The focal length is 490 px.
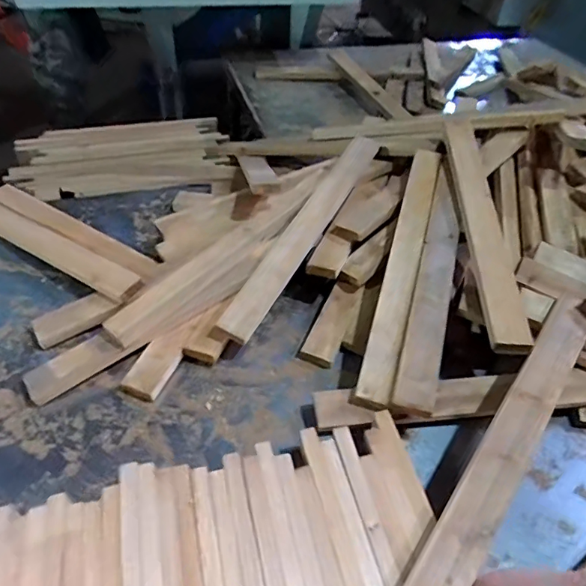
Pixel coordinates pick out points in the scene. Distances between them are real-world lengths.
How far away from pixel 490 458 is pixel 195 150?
1.21 metres

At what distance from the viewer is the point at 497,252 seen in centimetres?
77.5

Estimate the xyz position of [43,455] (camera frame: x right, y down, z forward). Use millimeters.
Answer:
(-318, 207, 630)

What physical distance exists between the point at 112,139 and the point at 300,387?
3.798 ft

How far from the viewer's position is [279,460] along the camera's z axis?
580 mm

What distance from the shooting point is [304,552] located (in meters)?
0.51

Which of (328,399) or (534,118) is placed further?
(534,118)

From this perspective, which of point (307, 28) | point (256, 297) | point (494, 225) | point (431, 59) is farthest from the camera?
point (307, 28)

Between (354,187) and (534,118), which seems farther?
(534,118)

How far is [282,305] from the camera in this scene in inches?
33.09

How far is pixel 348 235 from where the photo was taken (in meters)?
0.85

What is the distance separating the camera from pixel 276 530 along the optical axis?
0.52 meters

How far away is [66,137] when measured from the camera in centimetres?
148.7

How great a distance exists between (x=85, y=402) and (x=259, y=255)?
13.89 inches

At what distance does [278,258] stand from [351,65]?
1.00m

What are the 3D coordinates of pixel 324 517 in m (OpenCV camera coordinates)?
(0.035, 0.244, 0.536)

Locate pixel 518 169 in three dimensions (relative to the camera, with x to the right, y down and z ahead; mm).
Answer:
(465, -254, 1016)

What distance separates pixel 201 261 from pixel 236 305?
0.324 ft

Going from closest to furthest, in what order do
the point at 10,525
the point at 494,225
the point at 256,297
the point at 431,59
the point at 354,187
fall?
the point at 10,525, the point at 256,297, the point at 494,225, the point at 354,187, the point at 431,59

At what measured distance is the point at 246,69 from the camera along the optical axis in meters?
1.62

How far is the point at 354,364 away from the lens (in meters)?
0.76

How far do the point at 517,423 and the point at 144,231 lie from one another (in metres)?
0.75

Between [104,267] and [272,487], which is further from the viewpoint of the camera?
[104,267]
